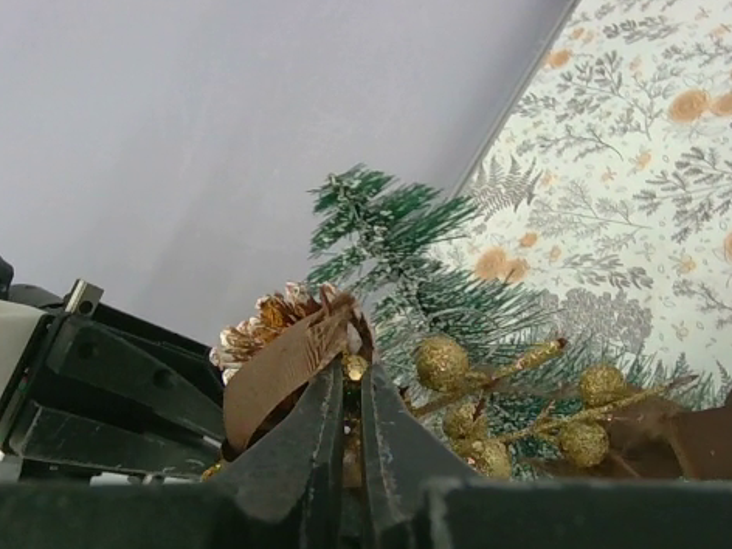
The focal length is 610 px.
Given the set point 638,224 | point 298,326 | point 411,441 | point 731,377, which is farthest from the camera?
point 638,224

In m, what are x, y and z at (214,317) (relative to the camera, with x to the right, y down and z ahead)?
(-0.204, 0.058, 0.817)

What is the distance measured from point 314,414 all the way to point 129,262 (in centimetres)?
69.5

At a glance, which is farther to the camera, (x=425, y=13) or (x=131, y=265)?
(x=425, y=13)

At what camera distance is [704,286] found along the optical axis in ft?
1.764

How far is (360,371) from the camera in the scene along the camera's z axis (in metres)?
0.140

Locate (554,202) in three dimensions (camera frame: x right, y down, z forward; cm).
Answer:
(21.8, -8.3, 70.9)

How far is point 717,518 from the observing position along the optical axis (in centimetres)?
3.2

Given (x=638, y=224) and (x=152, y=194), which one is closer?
(x=638, y=224)

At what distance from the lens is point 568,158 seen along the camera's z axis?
2.373 feet

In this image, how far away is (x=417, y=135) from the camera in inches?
34.54

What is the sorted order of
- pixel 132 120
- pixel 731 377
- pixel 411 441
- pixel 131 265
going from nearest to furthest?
pixel 411 441
pixel 731 377
pixel 132 120
pixel 131 265

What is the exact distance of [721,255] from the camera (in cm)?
53.9

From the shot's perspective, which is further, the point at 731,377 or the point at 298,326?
the point at 731,377

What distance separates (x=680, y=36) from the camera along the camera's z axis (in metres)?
0.683

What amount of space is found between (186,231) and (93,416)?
21.20 inches

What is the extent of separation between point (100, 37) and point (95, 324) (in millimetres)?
520

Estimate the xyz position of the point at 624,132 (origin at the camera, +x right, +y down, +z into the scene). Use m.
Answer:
(0.286, -0.157, 0.681)

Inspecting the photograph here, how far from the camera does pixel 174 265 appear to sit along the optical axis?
0.769 metres

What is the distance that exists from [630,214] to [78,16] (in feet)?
1.998

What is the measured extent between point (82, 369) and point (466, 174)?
0.708m

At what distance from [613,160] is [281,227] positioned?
1.370ft

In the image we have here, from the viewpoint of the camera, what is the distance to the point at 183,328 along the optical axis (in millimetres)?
801
